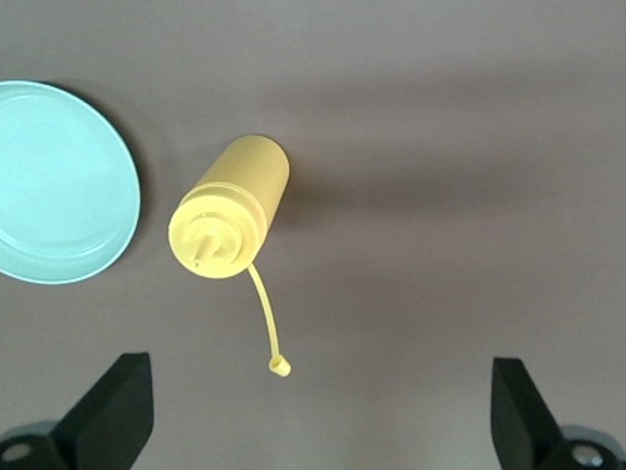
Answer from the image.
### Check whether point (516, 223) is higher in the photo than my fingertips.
Yes

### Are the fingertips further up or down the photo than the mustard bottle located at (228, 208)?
Down

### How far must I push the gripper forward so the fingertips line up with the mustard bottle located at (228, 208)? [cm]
22.5 centimeters

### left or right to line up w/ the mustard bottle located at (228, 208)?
Left

